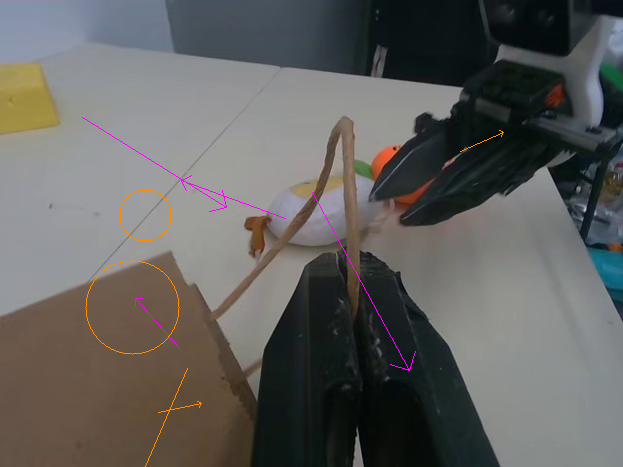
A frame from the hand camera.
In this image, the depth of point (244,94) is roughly 555 mm.
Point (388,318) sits 65 mm from the camera.
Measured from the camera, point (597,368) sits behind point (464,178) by 74 mm.
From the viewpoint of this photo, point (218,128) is 477 mm away.
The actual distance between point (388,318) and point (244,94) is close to 547 mm.
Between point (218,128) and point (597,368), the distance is 440 mm.
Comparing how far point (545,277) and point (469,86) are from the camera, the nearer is point (469,86).
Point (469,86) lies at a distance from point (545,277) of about 189 mm.
